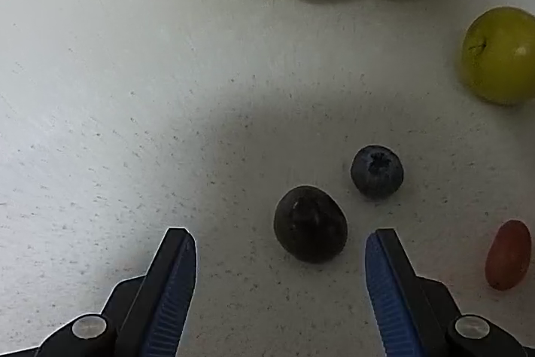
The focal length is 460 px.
Input: In the camera's image, would moving the dark round fruit at column 308, row 221 straight to the left head it toward the green fruit at column 509, row 54?
Output: no
Input: Would turning the camera to the right make the green fruit at column 509, row 54 drift toward the edge of the frame?
Output: no
